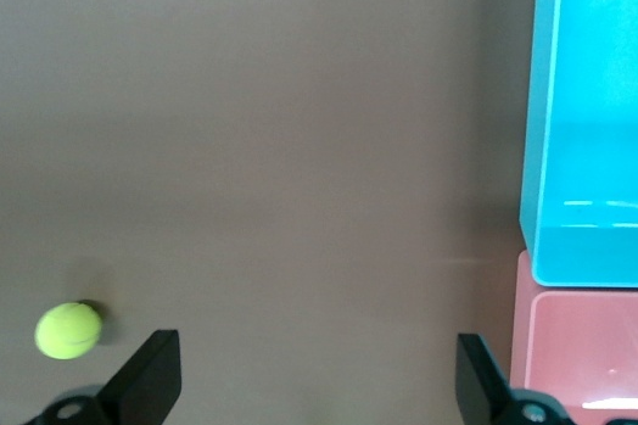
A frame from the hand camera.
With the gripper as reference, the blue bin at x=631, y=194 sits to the right.
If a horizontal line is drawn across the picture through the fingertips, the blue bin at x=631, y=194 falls above it.
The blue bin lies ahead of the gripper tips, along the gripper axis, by 31.6 cm.
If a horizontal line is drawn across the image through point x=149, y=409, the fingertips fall above it.
